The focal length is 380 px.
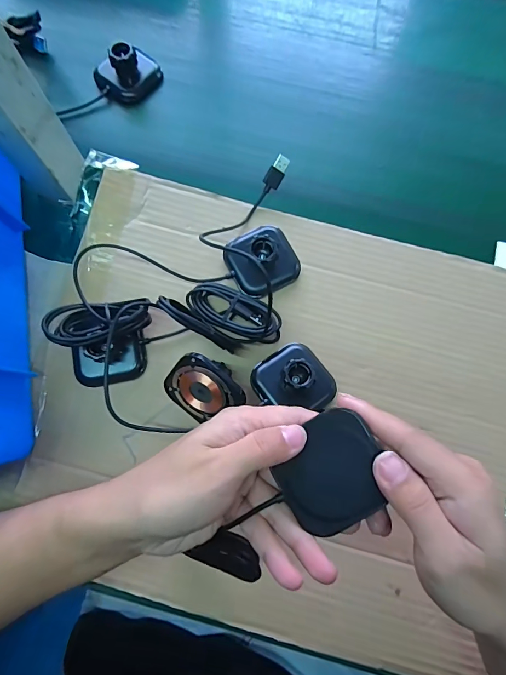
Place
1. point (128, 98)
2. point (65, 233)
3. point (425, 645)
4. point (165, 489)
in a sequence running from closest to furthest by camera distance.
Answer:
point (165, 489), point (425, 645), point (65, 233), point (128, 98)

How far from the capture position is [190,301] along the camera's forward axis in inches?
12.99

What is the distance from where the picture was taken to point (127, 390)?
12.66 inches

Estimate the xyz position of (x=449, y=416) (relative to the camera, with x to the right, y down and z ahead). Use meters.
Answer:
(0.168, 0.067, 0.325)

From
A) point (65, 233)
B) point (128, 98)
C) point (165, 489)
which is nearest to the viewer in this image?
point (165, 489)

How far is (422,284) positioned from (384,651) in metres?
0.294

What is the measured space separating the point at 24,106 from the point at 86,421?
0.781 feet

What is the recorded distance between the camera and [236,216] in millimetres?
356

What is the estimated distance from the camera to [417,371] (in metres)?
0.338

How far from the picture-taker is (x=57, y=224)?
0.358 m

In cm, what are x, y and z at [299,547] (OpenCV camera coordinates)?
(2.5, 11.3, 20.7)

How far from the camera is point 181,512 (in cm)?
19.0

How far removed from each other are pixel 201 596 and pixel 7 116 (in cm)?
36.7

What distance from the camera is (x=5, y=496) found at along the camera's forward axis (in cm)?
30.6

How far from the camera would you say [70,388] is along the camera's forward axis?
32.4 centimetres

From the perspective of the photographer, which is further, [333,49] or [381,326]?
[333,49]

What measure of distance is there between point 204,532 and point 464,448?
0.733ft

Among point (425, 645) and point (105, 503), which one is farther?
point (425, 645)

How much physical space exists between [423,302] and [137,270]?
25.9 centimetres

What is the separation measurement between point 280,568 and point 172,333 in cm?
20.5

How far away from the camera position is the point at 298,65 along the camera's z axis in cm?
41.7

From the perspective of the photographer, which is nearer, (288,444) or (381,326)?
(288,444)

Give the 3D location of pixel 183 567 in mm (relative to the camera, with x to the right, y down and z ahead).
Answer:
(-53, 177, 293)
